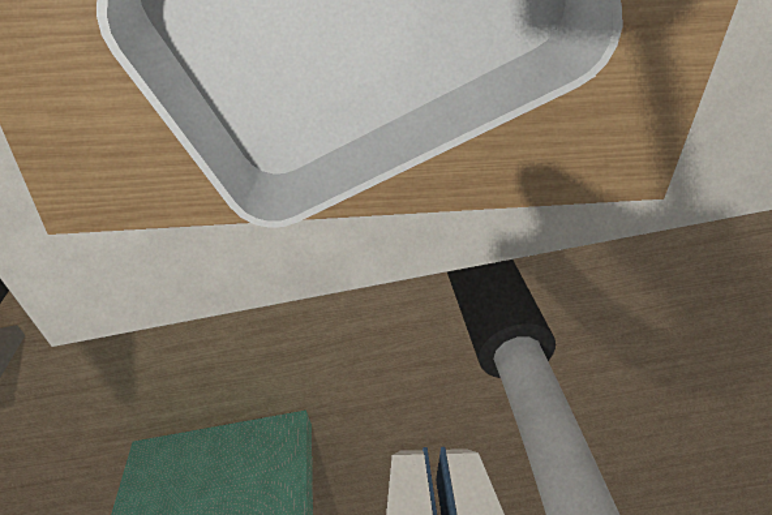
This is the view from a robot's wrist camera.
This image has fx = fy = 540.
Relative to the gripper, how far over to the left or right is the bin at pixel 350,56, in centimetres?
1.2 cm to the left.
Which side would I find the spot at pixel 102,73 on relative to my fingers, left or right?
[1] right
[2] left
2
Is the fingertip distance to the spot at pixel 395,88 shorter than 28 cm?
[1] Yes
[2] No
2
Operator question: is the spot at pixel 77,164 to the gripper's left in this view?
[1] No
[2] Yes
2
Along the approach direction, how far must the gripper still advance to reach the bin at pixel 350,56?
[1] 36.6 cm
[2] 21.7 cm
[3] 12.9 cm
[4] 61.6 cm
1
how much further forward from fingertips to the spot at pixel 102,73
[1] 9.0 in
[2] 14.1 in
2
